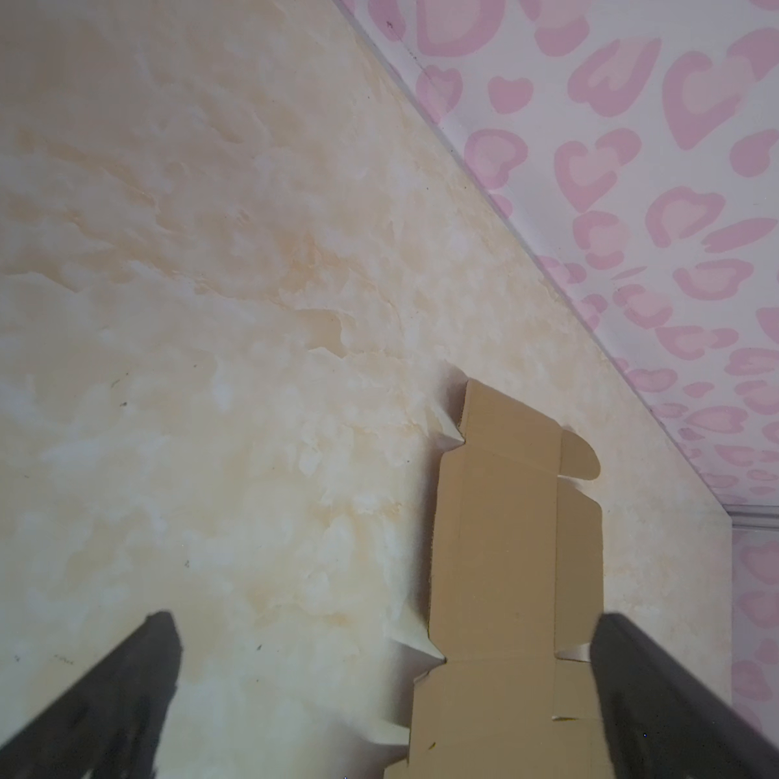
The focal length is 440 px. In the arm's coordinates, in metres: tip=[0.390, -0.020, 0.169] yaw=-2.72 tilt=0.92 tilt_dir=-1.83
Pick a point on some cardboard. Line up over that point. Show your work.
Cardboard: at (506, 707)
Where the gripper would land: (169, 555)
Error right in the image ~ 0.258 m
Error up in the image ~ -0.129 m
Image right, in the arm's axes = (cos(yaw), sin(yaw)) = (cos(-2.72), sin(-2.72)) = (-0.912, -0.409)
Image up, in the arm's axes = (-sin(yaw), cos(yaw)) = (0.409, -0.912)
Move = error right * image right + error up * image up = 0.258 * (-0.912, -0.409) + (-0.129) * (0.409, -0.912) = (-0.288, 0.012) m
Target = tip + move = (0.390, -0.020) + (-0.288, 0.012) = (0.102, -0.008) m
Length of the move = sqrt((-0.288)**2 + 0.012**2) = 0.288 m
Already lined up (within 0.02 m)? 0.288 >= 0.02, so no
